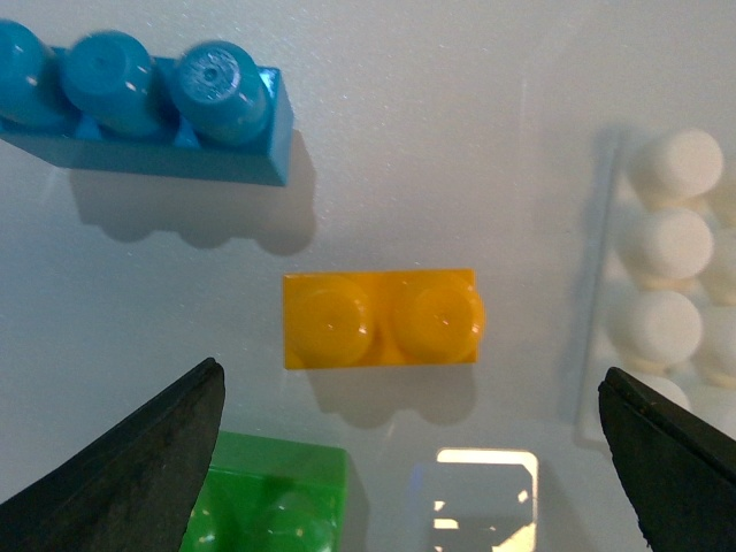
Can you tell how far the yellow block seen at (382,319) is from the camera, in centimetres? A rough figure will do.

14 cm

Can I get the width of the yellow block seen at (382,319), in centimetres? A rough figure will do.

3 cm

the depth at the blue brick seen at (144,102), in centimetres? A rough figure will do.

14 cm

